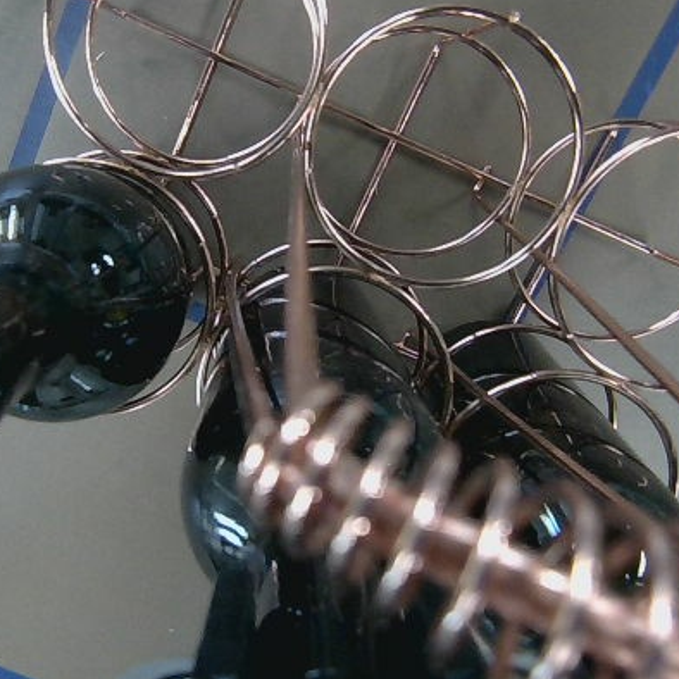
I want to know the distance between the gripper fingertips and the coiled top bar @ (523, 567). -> From the fingertips, the distance to the coiled top bar @ (523, 567) comes to 6.2 centimeters.
